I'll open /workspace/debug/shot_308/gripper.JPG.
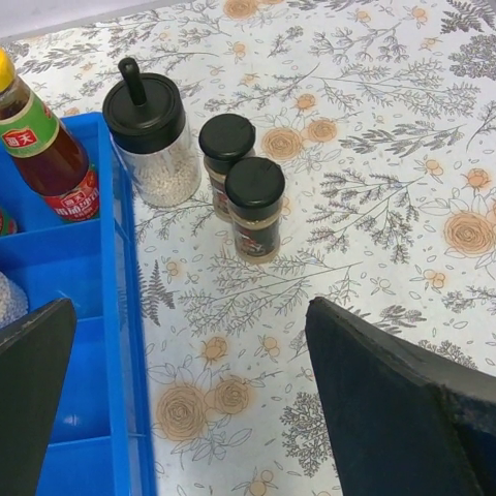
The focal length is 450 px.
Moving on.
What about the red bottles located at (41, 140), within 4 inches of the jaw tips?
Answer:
No.
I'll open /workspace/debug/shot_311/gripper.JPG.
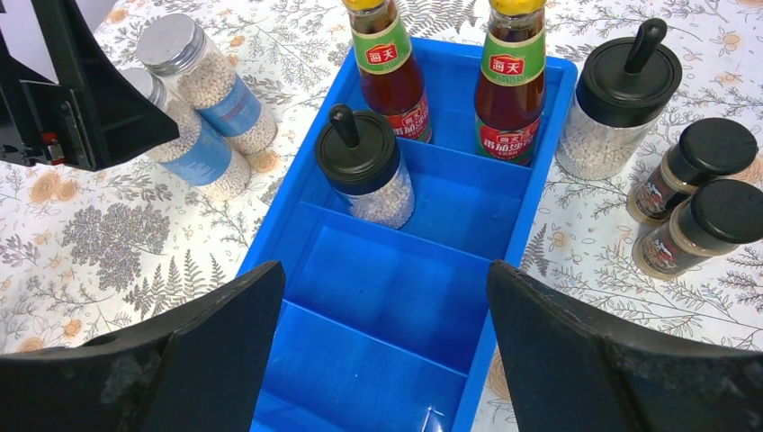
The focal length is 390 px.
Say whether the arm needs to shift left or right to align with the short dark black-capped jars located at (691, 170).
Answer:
To reach the short dark black-capped jars located at (691, 170), the hand has to go right.
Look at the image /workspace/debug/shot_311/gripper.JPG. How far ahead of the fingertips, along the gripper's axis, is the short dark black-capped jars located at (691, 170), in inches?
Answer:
Moving straight along its axis, the tool tip reaches the level of the short dark black-capped jars located at (691, 170) after 4.1 inches.
